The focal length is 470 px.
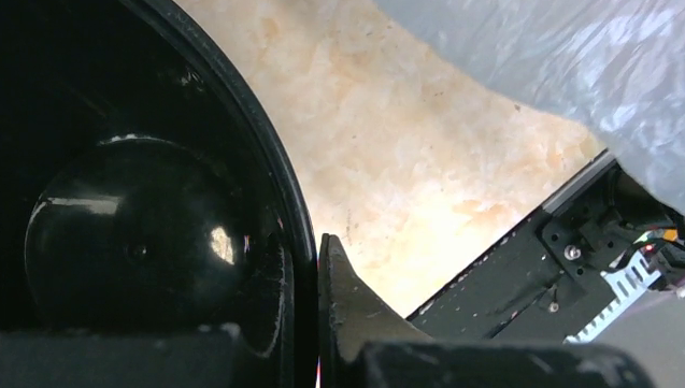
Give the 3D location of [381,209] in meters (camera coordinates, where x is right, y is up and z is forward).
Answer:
(0.033, -0.013, 0.417)

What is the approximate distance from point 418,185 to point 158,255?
0.931 feet

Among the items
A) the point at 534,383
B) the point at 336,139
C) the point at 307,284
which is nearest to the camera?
the point at 534,383

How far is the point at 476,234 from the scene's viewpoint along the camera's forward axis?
43.5 centimetres

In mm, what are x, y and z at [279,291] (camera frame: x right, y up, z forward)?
(-14, -21, 100)

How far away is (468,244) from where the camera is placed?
433mm

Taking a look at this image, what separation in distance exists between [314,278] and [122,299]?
99 mm

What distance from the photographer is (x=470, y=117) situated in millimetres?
434

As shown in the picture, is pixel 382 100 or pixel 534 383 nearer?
pixel 534 383

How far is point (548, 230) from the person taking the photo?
43.8 cm

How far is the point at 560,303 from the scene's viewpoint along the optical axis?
0.44 meters

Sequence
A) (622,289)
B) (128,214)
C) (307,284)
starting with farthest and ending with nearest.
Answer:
(622,289), (128,214), (307,284)

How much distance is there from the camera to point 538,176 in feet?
1.47

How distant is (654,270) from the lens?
46.9cm

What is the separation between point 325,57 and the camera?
0.41 metres

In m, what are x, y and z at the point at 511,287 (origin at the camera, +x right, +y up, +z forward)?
(0.153, -0.085, 0.437)

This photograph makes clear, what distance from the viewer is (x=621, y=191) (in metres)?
0.43

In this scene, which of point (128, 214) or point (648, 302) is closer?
point (128, 214)

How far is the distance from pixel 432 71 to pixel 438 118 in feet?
0.14

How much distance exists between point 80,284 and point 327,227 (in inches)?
9.62

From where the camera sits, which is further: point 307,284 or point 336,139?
point 336,139

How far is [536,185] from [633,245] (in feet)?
0.36
